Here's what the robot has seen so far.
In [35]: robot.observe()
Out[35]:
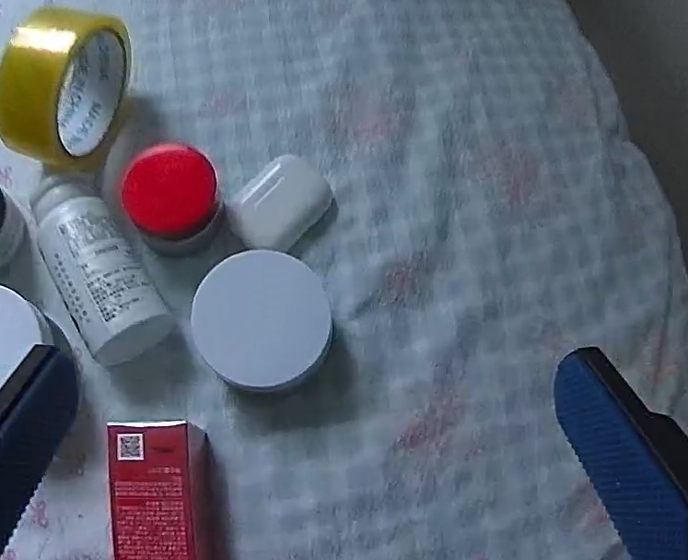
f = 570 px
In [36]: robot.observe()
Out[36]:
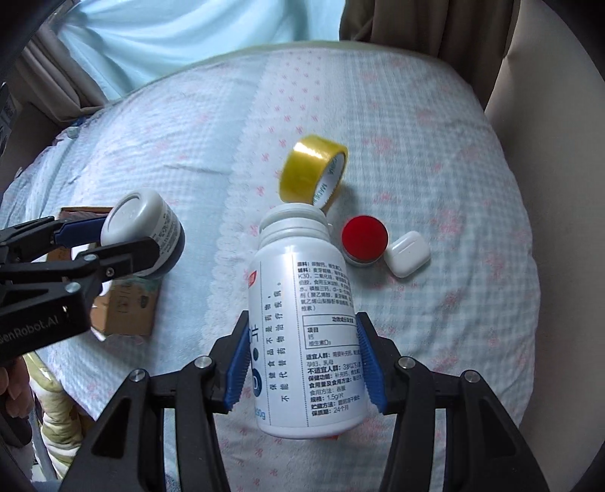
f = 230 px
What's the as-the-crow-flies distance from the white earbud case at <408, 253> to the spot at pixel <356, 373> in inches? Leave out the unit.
8
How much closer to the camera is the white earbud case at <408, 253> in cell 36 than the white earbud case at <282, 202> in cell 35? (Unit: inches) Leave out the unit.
2
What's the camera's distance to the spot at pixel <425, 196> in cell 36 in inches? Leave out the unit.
11
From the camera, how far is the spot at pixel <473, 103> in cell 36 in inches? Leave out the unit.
13
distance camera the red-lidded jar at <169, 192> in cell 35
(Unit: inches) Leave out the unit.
11
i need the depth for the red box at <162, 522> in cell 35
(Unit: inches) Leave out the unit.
9
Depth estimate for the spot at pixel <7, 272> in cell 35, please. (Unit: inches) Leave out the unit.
12
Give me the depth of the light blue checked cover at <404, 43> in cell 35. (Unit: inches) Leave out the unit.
14
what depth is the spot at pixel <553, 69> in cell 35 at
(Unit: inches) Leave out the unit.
15
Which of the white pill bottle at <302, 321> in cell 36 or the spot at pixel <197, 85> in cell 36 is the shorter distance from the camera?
white pill bottle at <302, 321> in cell 36
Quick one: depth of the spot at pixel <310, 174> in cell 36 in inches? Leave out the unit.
9
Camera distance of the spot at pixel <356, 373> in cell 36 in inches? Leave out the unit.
3
